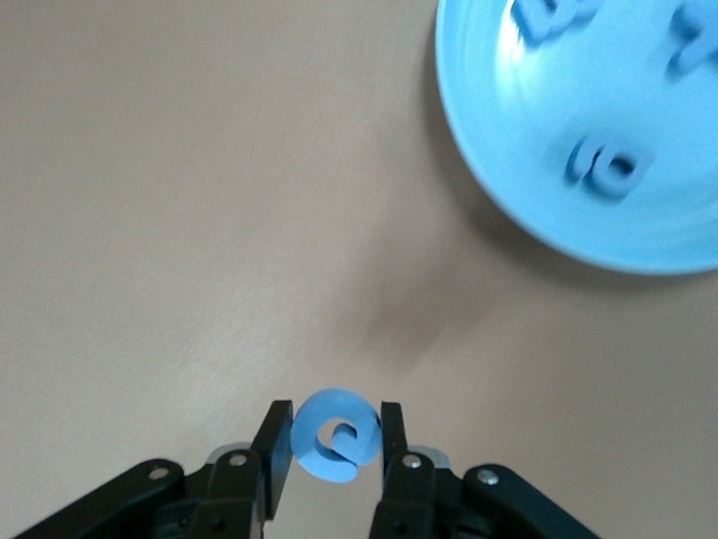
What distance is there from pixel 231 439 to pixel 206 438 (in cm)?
1.4

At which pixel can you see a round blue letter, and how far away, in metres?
(334, 436), 0.150 metres

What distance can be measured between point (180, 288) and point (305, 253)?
69 millimetres

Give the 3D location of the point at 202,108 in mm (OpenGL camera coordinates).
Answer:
(-80, 83, -217)

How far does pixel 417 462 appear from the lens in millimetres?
117

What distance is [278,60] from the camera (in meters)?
0.213

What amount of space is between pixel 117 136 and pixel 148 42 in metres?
0.049

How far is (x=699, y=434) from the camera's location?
220mm

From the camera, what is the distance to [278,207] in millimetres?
220

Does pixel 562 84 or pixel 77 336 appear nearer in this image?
pixel 562 84

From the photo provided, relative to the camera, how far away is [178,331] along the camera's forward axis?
230 mm

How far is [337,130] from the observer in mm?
215

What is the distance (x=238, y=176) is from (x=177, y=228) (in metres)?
0.042

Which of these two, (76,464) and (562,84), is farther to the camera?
(76,464)

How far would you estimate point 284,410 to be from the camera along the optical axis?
0.151 m

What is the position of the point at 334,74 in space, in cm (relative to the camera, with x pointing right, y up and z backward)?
(-1.4, 9.8, -21.2)

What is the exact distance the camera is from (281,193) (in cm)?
22.0
